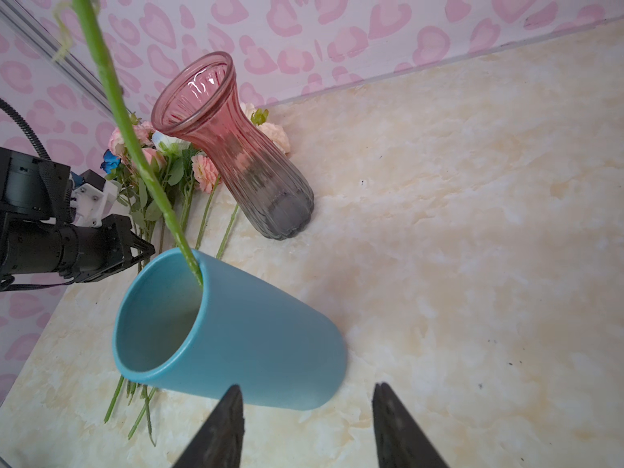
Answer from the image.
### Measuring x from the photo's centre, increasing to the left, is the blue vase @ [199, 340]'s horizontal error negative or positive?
positive

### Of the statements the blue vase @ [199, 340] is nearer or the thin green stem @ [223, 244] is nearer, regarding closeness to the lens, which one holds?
the blue vase is nearer

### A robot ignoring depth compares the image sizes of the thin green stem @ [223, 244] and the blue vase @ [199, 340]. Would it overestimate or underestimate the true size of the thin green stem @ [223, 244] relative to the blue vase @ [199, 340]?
underestimate

